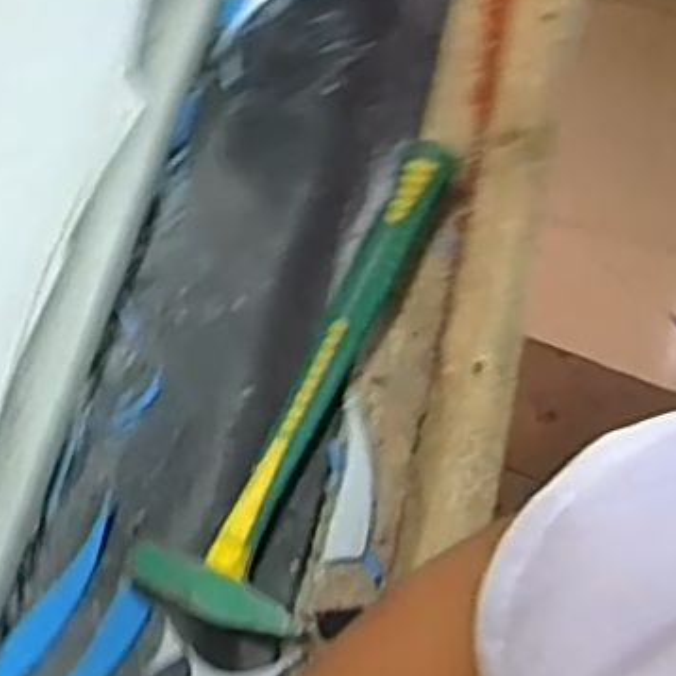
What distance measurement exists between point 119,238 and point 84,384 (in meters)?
0.09

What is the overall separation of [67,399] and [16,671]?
14.6 centimetres

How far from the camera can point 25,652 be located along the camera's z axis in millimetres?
524

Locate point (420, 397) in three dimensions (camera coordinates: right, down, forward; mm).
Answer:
(45, 33, 584)

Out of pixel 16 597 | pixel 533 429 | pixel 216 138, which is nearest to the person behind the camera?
pixel 16 597

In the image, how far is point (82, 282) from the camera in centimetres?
59.3

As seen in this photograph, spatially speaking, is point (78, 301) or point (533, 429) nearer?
point (78, 301)

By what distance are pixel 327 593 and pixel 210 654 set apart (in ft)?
0.22

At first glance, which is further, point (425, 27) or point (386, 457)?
point (425, 27)

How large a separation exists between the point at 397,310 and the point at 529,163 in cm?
11.0

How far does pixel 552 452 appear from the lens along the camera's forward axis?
152.7 cm

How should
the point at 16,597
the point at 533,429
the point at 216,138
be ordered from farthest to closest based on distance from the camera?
the point at 533,429 > the point at 216,138 > the point at 16,597

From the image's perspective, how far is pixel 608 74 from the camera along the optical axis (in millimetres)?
1955

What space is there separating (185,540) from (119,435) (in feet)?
0.24

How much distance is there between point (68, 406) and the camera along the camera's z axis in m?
0.58

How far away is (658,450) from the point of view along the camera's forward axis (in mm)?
345

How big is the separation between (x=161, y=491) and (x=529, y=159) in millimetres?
276

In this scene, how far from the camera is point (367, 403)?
0.58 meters

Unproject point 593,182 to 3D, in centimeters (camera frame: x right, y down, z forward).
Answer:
(48.9, -29.6, 207.7)

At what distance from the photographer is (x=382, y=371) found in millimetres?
590

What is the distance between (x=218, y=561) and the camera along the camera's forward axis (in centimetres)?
52.6

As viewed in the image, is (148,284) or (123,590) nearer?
(123,590)

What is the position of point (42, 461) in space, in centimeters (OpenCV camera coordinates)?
(-15.8, 6.6, 55.8)
